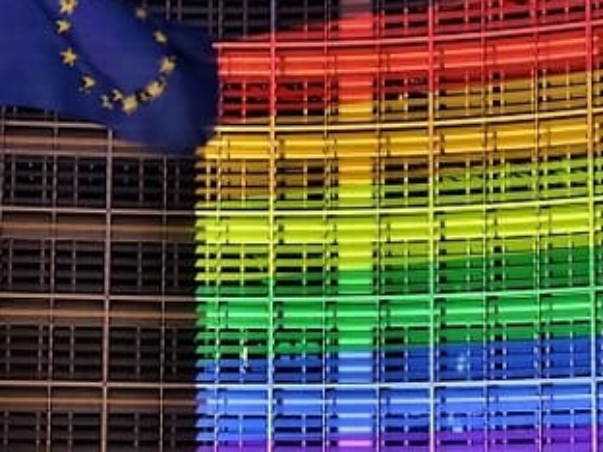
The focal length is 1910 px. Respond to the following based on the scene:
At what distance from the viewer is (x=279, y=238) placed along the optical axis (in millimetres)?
53278

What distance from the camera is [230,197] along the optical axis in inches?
2109

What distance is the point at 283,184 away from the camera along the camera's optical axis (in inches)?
2111

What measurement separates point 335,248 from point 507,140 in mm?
5608

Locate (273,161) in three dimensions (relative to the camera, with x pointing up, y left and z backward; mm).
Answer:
(1817, 789, -53680)

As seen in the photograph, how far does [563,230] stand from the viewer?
51.6 m

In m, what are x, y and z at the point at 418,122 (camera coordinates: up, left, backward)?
(2.88, -3.26, -53.42)

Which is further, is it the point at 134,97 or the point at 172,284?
the point at 172,284

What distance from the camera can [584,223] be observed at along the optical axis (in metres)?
51.4

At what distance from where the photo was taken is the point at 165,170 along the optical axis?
177 feet

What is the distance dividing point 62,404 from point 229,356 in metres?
4.81

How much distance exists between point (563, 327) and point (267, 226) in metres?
8.70

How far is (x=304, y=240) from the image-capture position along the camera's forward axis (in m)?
53.3

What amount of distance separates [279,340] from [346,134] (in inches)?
242

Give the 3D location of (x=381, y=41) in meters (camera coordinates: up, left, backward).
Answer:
(5.21, -2.26, -54.10)

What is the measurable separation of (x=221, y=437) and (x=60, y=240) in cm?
718

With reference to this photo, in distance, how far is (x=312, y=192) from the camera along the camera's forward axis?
53.5 metres

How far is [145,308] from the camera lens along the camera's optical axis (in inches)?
2091

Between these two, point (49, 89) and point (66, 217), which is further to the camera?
point (66, 217)

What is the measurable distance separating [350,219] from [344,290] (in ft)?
6.66

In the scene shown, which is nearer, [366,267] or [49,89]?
[49,89]
